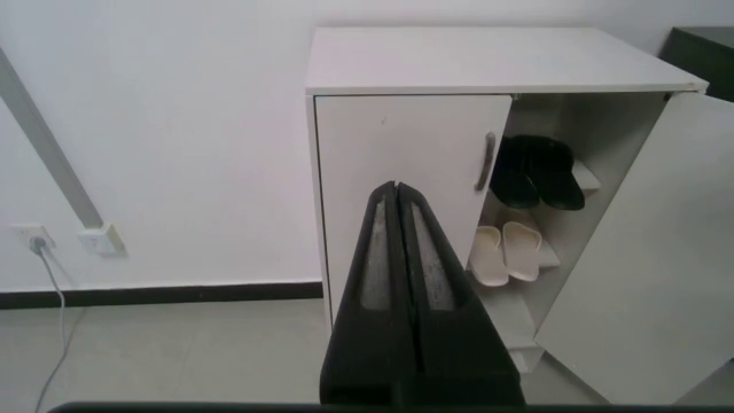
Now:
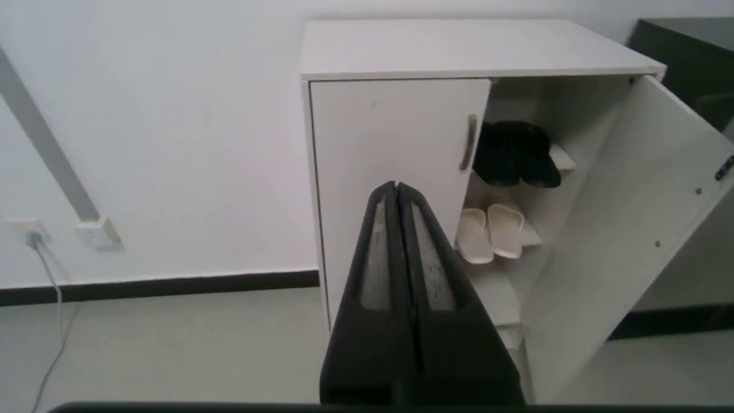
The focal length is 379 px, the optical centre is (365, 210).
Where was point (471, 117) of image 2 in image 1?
[489, 136]
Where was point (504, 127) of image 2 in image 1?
[523, 143]
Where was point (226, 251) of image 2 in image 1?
[230, 261]
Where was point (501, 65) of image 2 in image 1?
[522, 81]
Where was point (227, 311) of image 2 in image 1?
[230, 322]
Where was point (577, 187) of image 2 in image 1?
[602, 208]
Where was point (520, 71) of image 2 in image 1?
[544, 87]
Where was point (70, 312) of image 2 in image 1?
[73, 317]
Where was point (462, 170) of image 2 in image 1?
[478, 190]
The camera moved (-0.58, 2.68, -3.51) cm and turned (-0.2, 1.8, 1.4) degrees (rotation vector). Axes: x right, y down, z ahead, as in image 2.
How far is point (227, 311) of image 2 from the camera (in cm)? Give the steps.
Match in image 1: (230, 322)
Lens distortion: small
Without the rotation = (230, 322) rotated by (0.2, -1.8, -1.4) degrees = (219, 325)
Shift in y = 325 - 311 = 14 px
Pixels from centre = 325 - 210 = 115 px
Depth = (focal length * move down - pixels from centre * move ahead) / shift = (379 * 2.68 - 115 * (-3.51)) / 14 = (1015.72 - (-403.65)) / 14 = 1419.37 / 14 = 101.4 cm
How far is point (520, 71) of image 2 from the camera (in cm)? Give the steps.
Match in image 1: (544, 87)
Lens distortion: small
Without the rotation = (544, 87) rotated by (0.2, -1.8, -1.4) degrees = (527, 83)
Shift in y = 83 - 71 = 12 px
Pixels from centre = 83 - 210 = -127 px
Depth = (focal length * move down - pixels from centre * move ahead) / shift = (379 * 2.68 - (-127) * (-3.51)) / 12 = (1015.72 - 445.77) / 12 = 569.95 / 12 = 47.5 cm
